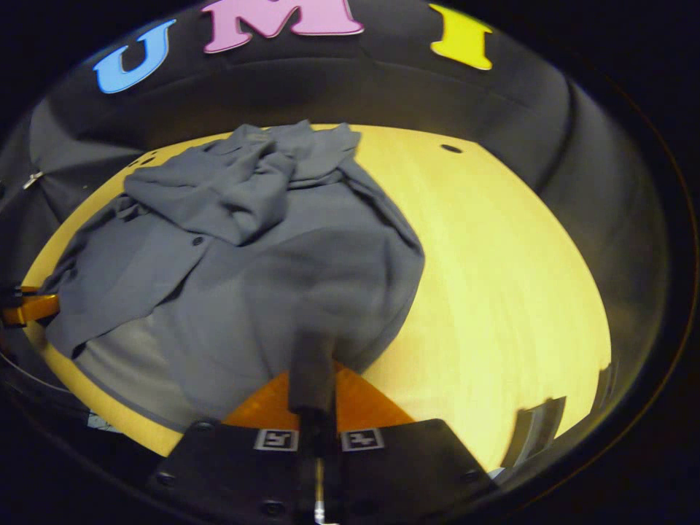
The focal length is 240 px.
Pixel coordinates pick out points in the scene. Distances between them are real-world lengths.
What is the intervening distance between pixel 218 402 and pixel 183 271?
0.134 m

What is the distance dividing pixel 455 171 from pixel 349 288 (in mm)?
349

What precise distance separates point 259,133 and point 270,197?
40.0cm

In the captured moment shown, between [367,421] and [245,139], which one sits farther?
[245,139]

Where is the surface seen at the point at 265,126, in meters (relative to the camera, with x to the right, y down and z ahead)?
(-0.218, -0.439, 0.526)

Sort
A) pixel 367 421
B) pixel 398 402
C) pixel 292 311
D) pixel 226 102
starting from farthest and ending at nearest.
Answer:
1. pixel 226 102
2. pixel 292 311
3. pixel 398 402
4. pixel 367 421

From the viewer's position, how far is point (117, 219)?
235mm

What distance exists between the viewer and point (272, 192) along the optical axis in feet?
0.678

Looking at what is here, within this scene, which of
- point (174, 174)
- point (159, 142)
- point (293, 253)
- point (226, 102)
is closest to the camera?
point (293, 253)

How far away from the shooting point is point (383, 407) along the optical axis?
8.8 centimetres

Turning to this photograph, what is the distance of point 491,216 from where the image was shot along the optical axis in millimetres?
281

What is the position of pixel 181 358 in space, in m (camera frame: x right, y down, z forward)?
(-0.120, 0.080, 0.125)

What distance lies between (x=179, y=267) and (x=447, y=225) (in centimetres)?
29.0

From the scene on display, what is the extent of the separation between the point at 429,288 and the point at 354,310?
73 mm

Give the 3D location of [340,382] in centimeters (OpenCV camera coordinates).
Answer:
(-0.3, 7.2, 11.1)

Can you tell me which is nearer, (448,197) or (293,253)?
(293,253)

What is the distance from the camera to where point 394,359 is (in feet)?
0.492

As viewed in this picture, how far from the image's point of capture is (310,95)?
0.443 meters

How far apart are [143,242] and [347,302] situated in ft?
0.843

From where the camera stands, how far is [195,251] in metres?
0.192

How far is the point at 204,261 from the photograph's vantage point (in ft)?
0.615

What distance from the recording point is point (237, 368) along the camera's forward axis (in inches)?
5.11

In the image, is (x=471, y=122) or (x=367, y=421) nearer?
(x=367, y=421)
